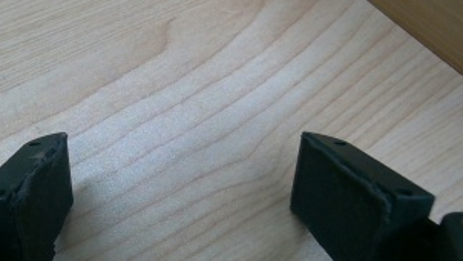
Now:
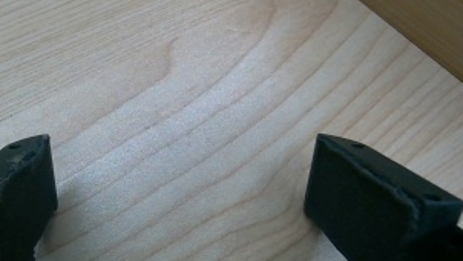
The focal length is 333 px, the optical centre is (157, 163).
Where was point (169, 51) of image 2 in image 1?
[167, 29]
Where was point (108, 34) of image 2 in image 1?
[110, 14]
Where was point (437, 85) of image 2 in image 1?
[420, 62]
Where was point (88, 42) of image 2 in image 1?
[91, 20]
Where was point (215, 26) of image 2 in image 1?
[211, 8]
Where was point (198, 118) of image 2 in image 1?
[192, 89]
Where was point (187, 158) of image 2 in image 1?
[181, 124]
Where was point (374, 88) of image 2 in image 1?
[360, 64]
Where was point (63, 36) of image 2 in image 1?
[68, 14]
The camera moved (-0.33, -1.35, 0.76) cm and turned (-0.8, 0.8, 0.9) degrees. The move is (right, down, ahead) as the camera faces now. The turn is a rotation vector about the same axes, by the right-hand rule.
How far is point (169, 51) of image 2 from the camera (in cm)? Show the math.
Match in image 1: (167, 29)
Lens distortion: small
With the camera's turn undone = (167, 29) rotated by (0.8, -0.8, -0.9) degrees = (160, 23)
Parallax in y = 23 - 51 = -28 px
Pixels from centre = 23 - 163 = -140 px
Depth = (focal length × move down - pixels from centre × move ahead) / parallax = (333 × (-1.35) - (-140) × 0.76) / (-28) = (-449.55 - (-106.4)) / (-28) = -343.15 / (-28) = 12.3 cm
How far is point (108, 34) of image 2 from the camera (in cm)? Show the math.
Match in image 1: (110, 14)
Lens distortion: small
With the camera's turn undone = (110, 14) rotated by (0.8, -0.8, -0.9) degrees = (103, 9)
Parallax in y = 9 - 34 = -25 px
Pixels from centre = 9 - 163 = -154 px
Depth = (focal length × move down - pixels from centre × move ahead) / parallax = (333 × (-1.35) - (-154) × 0.76) / (-25) = (-449.55 - (-117.04)) / (-25) = -332.51 / (-25) = 13.3 cm
